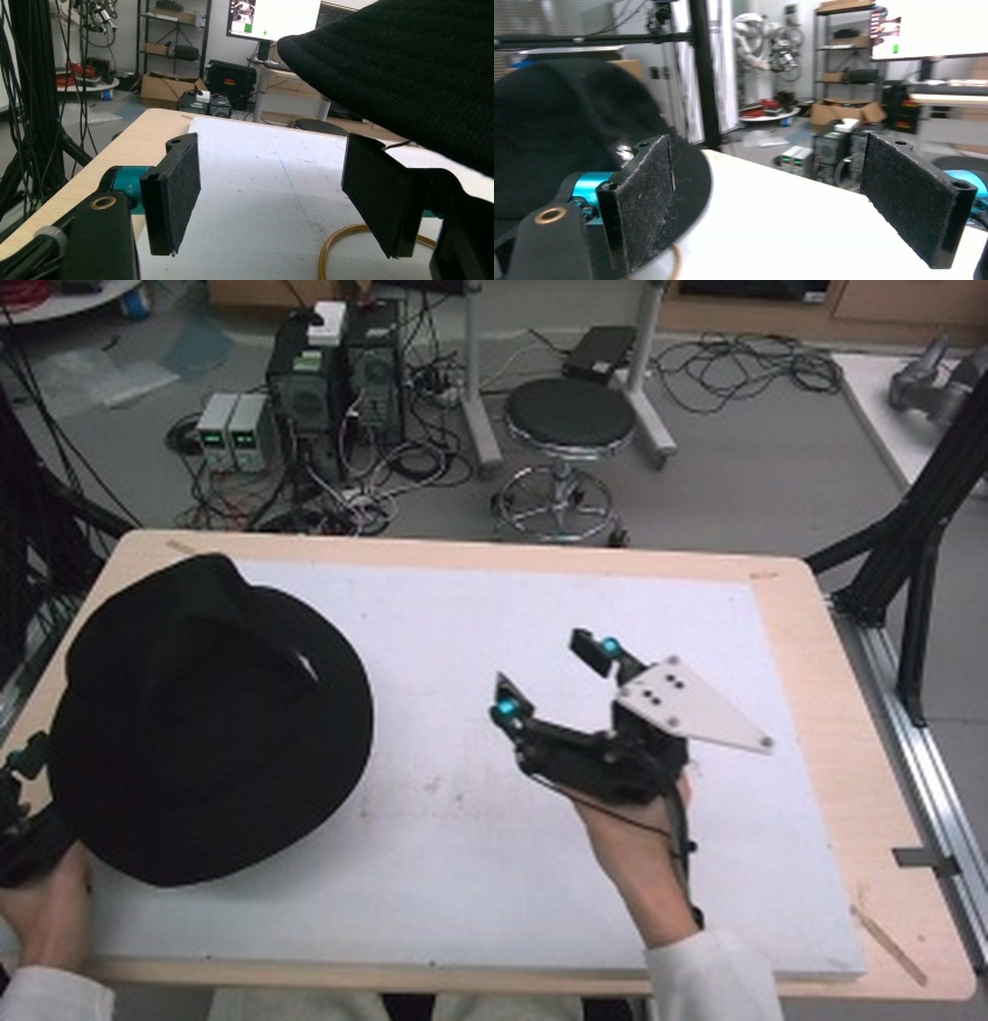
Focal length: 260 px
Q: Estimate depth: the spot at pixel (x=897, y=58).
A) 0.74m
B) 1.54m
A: B) 1.54m
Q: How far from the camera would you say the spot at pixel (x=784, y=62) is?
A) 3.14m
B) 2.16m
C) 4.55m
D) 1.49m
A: A) 3.14m
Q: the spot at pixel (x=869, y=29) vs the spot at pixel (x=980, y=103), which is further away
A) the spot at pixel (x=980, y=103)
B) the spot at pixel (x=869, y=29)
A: B) the spot at pixel (x=869, y=29)
